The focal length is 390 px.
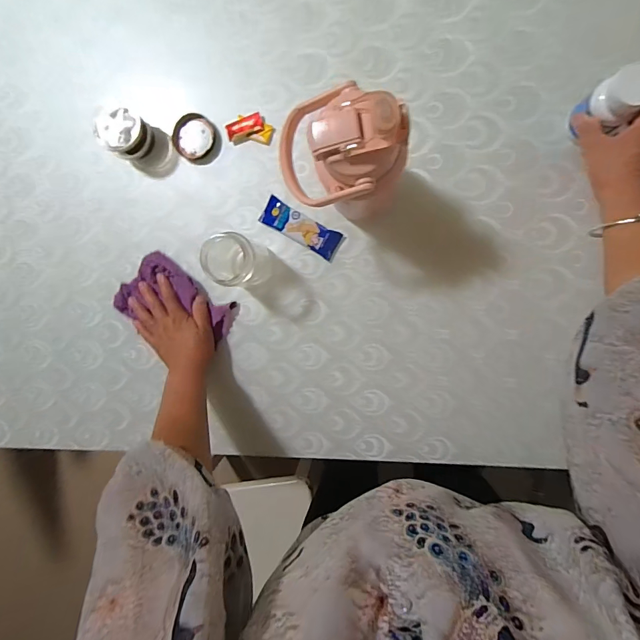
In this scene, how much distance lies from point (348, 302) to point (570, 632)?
0.420 metres

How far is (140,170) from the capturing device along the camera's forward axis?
23.44 inches

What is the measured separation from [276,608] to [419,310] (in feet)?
1.302

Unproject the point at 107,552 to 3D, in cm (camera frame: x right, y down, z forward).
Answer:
(-20.0, 21.8, 36.4)

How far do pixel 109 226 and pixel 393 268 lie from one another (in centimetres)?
45.6

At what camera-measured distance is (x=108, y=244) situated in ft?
2.042

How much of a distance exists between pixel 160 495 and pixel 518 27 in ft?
2.318

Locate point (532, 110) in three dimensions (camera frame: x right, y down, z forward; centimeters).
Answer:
(27.9, -27.4, 50.7)

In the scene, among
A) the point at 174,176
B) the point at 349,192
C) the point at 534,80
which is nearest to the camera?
the point at 349,192

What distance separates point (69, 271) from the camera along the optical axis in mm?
633

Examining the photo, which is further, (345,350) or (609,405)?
(345,350)

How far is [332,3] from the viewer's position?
534mm

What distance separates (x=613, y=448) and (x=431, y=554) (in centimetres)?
14.7

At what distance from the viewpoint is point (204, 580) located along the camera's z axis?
26.3cm

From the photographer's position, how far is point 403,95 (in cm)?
53.2

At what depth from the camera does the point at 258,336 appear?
594 millimetres

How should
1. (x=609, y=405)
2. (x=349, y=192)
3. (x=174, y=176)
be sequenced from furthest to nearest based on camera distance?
1. (x=174, y=176)
2. (x=349, y=192)
3. (x=609, y=405)

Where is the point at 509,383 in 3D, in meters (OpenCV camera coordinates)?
(0.273, 0.092, 0.557)

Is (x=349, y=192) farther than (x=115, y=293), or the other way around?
(x=115, y=293)

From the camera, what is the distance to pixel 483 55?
0.515 meters

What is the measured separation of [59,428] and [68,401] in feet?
0.171

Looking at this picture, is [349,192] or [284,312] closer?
[349,192]

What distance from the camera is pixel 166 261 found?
588 millimetres
